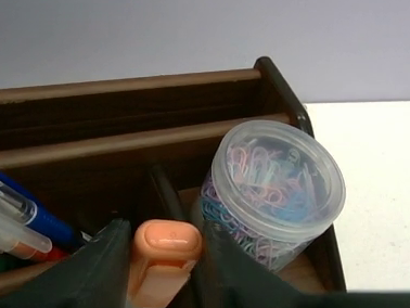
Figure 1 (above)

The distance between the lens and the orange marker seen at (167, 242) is 131 millimetres.
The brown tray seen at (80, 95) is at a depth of 194 millimetres.
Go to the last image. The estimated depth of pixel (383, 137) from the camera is 455 millimetres.
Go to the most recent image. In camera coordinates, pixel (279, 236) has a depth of 175 millimetres.
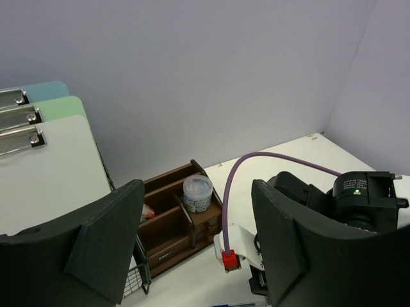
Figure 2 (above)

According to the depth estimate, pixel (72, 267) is 72 millimetres from the camera.
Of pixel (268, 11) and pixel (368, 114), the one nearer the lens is pixel (268, 11).
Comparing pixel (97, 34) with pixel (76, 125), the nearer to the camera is pixel (76, 125).
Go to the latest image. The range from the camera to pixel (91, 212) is 92 millimetres.
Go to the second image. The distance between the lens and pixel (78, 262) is 76 millimetres.
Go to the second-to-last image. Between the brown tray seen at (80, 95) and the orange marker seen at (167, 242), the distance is 95 millimetres.
